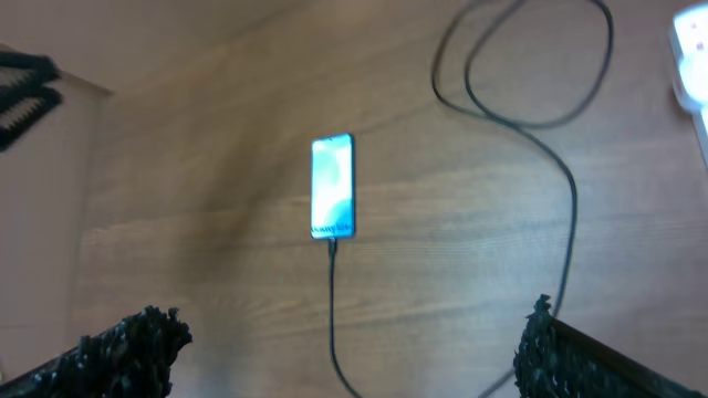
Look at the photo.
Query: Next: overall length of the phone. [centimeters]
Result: 15.9 cm
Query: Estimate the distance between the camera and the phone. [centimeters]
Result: 56.6 cm
